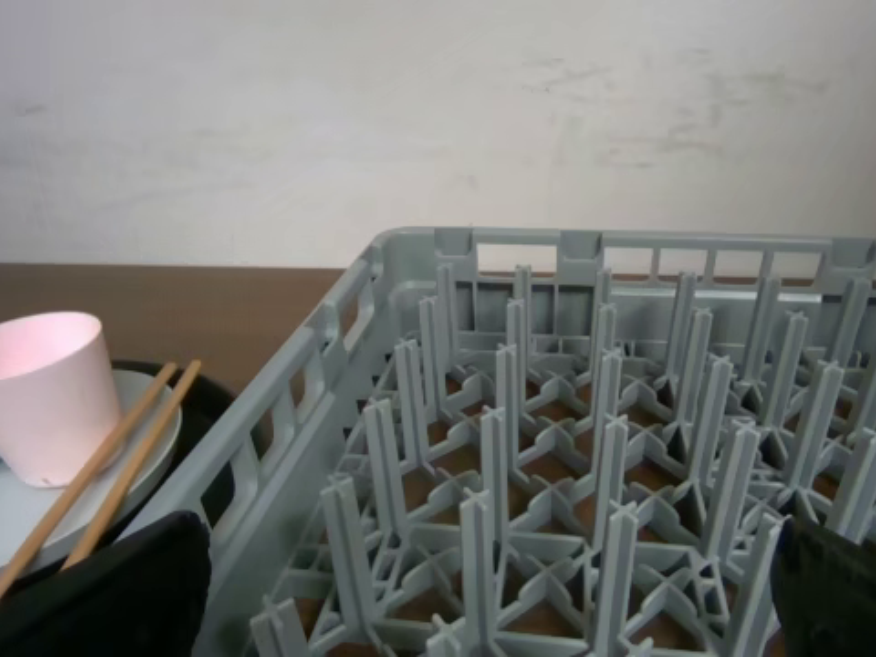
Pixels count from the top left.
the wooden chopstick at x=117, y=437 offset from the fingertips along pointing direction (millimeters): 213
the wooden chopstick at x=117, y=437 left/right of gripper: left
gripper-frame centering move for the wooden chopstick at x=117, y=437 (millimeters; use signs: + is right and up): -218, -131
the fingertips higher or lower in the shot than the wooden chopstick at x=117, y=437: lower
